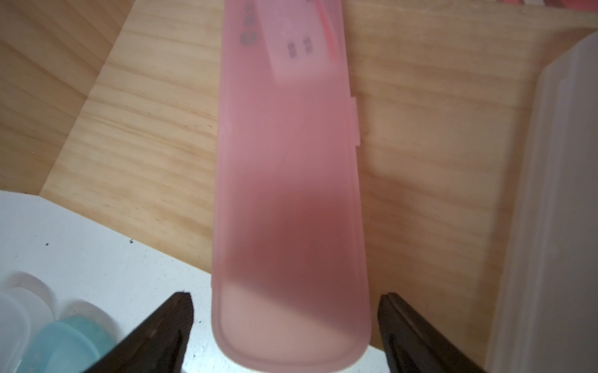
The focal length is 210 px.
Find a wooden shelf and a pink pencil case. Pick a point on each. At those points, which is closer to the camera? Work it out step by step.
Wooden shelf: pixel (129, 128), depth: about 14.9 cm
Pink pencil case: pixel (285, 162), depth: about 11.2 cm
Comparison: 11.2 < 14.9
Closer: pink pencil case
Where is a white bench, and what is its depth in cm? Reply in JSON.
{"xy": [81, 241], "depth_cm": 21.3}
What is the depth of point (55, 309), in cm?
19.9
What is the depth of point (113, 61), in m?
0.163
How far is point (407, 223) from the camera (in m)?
0.110
